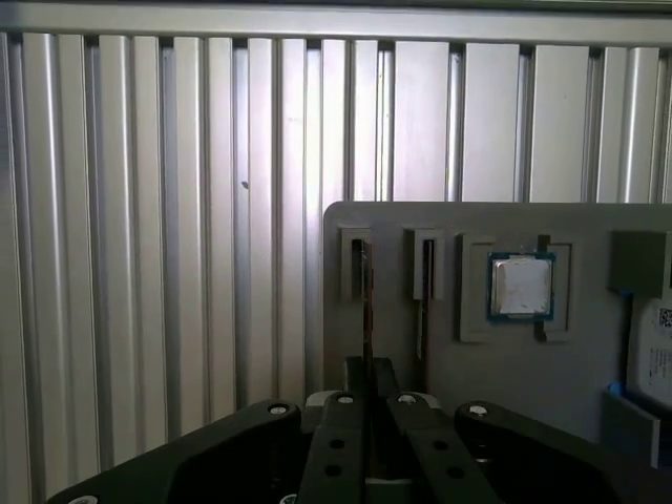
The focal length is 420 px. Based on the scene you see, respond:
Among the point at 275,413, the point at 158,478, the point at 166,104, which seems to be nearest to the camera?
the point at 158,478

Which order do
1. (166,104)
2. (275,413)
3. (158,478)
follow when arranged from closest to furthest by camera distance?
(158,478) < (275,413) < (166,104)

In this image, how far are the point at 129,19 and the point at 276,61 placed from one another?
8.0 cm

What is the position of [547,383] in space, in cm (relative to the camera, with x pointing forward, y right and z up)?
(23.4, 12.0, -7.2)

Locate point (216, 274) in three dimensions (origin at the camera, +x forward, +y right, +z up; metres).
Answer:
(0.232, -0.067, -0.010)

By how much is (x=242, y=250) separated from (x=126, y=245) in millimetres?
64

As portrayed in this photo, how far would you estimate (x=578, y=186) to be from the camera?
0.23 m

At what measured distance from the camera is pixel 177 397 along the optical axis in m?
0.24

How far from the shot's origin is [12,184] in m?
0.22

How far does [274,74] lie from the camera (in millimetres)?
225

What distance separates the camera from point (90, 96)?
22.3cm

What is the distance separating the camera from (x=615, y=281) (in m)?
0.23

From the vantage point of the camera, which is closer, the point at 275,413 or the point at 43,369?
the point at 275,413

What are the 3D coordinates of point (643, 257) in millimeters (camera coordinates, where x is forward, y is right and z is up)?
(206, 153, 0)

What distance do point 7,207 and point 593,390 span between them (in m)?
0.34

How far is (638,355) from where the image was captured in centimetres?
22.1

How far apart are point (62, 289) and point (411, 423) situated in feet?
0.71

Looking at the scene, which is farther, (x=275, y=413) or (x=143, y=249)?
(x=143, y=249)

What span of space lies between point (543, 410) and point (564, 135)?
15.6 cm

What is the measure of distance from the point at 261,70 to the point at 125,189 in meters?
0.10

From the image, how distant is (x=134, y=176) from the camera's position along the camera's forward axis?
0.744ft

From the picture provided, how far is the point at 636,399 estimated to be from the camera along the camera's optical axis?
22.2cm
